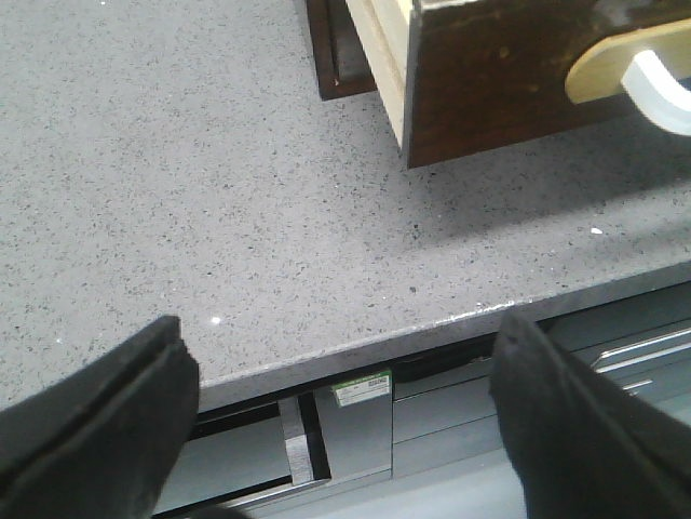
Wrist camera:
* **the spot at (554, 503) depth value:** 88mm
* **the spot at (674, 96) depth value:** 166mm
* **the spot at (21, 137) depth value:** 389mm
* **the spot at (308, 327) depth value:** 296mm
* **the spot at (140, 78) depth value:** 413mm
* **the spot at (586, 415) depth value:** 79mm
